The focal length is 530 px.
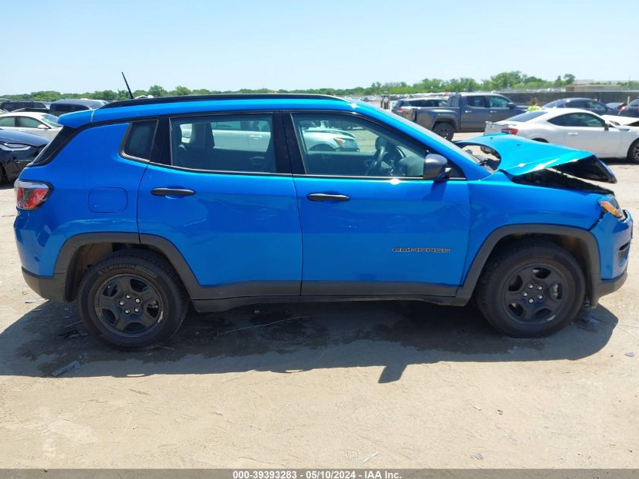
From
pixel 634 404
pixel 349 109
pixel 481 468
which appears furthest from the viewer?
pixel 349 109

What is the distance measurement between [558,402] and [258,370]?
1960mm

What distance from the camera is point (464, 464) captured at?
2745mm

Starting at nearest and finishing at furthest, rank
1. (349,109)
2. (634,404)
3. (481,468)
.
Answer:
(481,468), (634,404), (349,109)

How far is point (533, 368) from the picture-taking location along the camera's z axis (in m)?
3.66

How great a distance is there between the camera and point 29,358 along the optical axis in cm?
390

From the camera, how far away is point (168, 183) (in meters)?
3.66

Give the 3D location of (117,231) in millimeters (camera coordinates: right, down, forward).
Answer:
(-1406, -56, 3671)

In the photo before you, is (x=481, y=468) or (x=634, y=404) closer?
(x=481, y=468)

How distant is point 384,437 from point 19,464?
1963 millimetres

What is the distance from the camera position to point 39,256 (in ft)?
12.4

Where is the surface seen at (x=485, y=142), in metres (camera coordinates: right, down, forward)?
(1.50, -0.88, 4.75)

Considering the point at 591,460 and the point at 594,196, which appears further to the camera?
the point at 594,196

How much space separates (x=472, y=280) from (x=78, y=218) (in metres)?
2.84

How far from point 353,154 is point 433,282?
1125 millimetres

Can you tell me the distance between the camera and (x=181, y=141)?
12.5ft

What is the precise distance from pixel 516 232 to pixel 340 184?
1.30 meters

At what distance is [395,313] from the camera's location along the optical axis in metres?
4.53

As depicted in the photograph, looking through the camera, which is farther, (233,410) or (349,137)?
(349,137)

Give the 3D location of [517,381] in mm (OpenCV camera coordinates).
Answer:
(1317, 943, 3500)

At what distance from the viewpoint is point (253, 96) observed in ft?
13.1

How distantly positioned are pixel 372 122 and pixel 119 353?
255 centimetres

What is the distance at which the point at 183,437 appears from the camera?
3.00m
